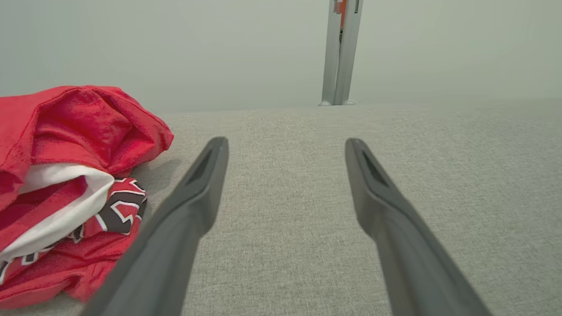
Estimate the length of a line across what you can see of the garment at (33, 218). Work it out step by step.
Physical size ~ 14.3 cm
Endpoints: (19, 96), (43, 301)
Size in the image = sqrt((43 - 19)**2 + (301 - 96)**2) = 206 px
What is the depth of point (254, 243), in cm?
23.3
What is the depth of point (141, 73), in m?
0.696
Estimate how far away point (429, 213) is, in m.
0.258
